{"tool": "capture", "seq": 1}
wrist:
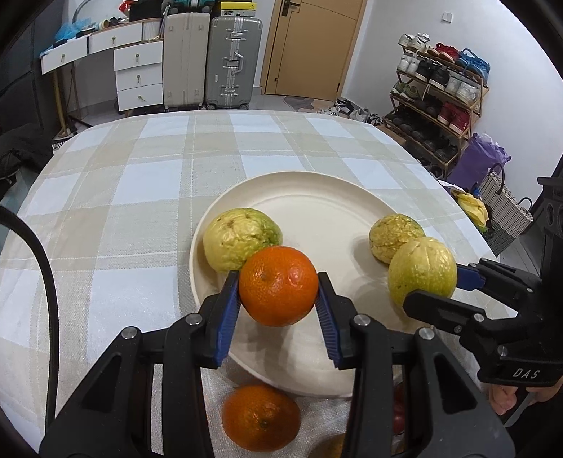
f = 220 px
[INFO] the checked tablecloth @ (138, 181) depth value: 0.201 m
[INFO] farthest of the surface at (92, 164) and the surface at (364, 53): the surface at (364, 53)
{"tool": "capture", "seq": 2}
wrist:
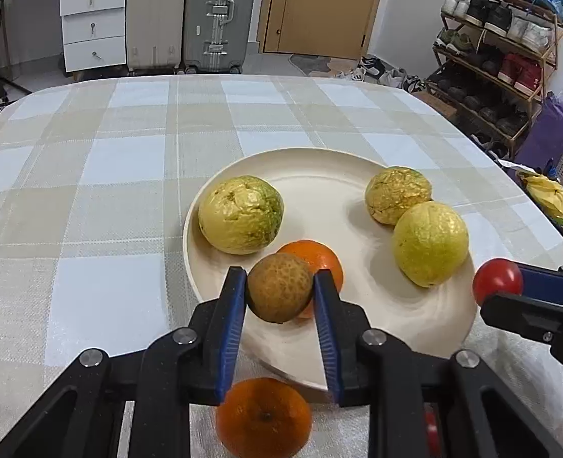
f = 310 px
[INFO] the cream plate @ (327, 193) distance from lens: 0.250 m
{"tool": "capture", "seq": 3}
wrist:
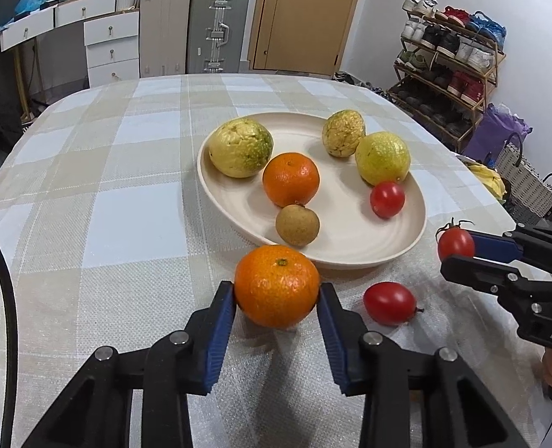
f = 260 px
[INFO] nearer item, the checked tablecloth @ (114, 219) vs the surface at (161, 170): the checked tablecloth @ (114, 219)
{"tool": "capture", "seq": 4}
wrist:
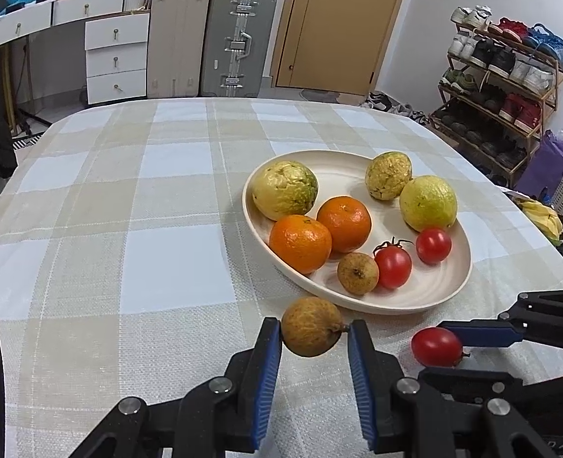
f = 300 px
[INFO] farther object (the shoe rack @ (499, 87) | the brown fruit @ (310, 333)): the shoe rack
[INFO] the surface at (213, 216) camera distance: 0.242 m
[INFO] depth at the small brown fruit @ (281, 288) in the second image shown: 0.111 m
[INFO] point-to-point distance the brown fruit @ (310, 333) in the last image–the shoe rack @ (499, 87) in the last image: 1.765 m
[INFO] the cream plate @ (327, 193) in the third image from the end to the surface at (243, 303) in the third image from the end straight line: 0.159 m
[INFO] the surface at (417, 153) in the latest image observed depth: 0.433 m
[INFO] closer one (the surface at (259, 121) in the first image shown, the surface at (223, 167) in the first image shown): the surface at (223, 167) in the first image shown
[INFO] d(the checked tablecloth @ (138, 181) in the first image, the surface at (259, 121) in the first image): 0.232 m
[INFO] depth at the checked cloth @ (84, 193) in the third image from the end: 0.211 m
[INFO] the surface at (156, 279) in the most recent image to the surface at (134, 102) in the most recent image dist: 0.364 m
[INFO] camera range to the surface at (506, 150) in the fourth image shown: 1.218 m
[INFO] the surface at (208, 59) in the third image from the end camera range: 1.393 m
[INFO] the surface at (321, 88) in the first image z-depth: 1.958 m
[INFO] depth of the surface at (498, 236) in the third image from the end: 0.261 m
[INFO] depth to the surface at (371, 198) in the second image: 0.223 m
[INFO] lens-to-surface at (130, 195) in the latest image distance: 0.246 m
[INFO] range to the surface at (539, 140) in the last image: 1.074 m
